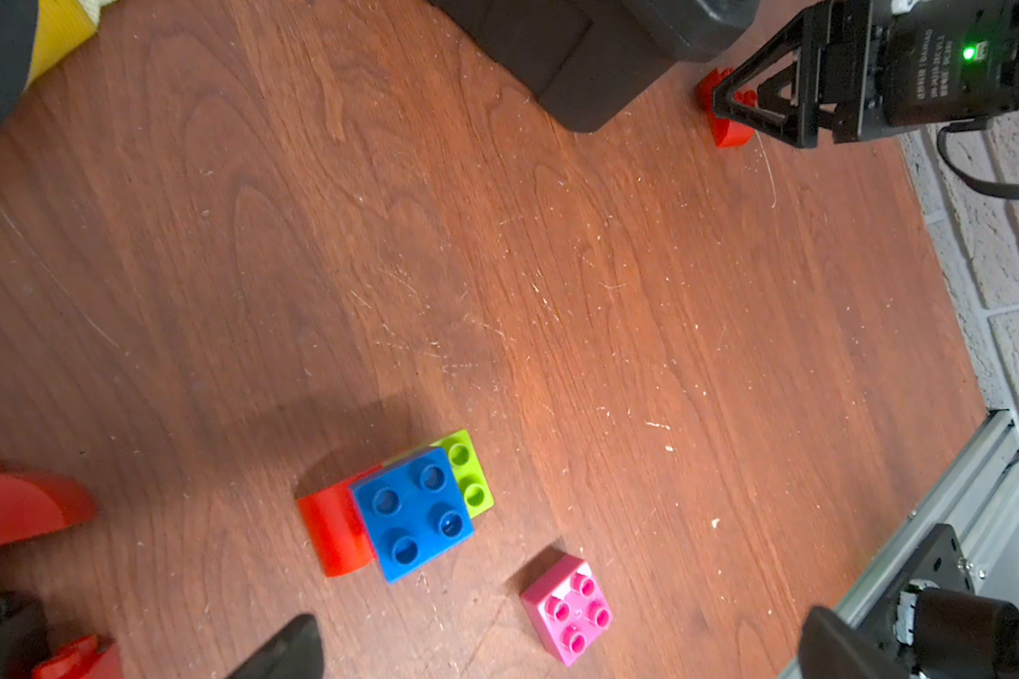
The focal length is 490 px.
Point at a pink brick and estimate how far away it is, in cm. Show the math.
Position in the image: (569, 608)
Opposite edges: (540, 578), (597, 637)
Size in the image = √((597 - 540)² + (637 - 578)²) = 82 px
Actual size ≈ 3.8 cm
Distance = focal length · actual size / size in the image = 490 · 3.8 / 82 = 22.7 cm
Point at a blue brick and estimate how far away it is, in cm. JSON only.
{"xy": [413, 514], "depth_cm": 16.2}
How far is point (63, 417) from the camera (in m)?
0.165
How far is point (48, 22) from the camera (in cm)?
16.6
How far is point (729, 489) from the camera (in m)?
0.317
